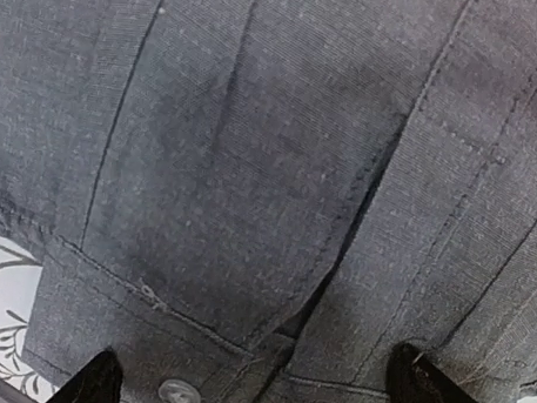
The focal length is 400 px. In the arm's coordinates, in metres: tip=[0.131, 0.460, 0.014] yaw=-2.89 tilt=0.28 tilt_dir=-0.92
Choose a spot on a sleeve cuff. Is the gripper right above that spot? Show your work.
Sleeve cuff: pixel (225, 357)
Going straight down, the gripper lands at: (256, 365)
Gap right in the image ~ -0.008 m
Gap up in the image ~ 0.003 m
Image right, in the arm's axes = (cos(yaw), sin(yaw)) = (cos(-2.89), sin(-2.89)) = (-0.969, -0.249)
Image up, in the arm's axes = (-sin(yaw), cos(yaw)) = (0.249, -0.969)
Move = gap right * image right + gap up * image up = -0.008 * (-0.969, -0.249) + 0.003 * (0.249, -0.969) = (0.008, -0.001) m
Goal = tip + move = (0.131, 0.460) + (0.008, -0.001) = (0.139, 0.459) m
Length of the move = sqrt(0.008**2 + (-0.001)**2) = 0.008 m
Lined up (within 0.02 m)? 0.008 < 0.02, so yes
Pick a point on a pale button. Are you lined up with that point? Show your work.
Pale button: pixel (179, 395)
Going straight down, the gripper lands at: (256, 365)
Gap right in the image ~ -0.023 m
Gap up in the image ~ -0.013 m
Image right, in the arm's axes = (cos(yaw), sin(yaw)) = (cos(-2.89), sin(-2.89)) = (-0.969, -0.249)
Image up, in the arm's axes = (-sin(yaw), cos(yaw)) = (0.249, -0.969)
Move = gap right * image right + gap up * image up = -0.023 * (-0.969, -0.249) + (-0.013) * (0.249, -0.969) = (0.019, 0.018) m
Goal = tip + move = (0.131, 0.460) + (0.019, 0.018) = (0.150, 0.478) m
Length of the move = sqrt(0.019**2 + 0.018**2) = 0.026 m
Lined up (within 0.02 m)? 0.026 >= 0.02, so no
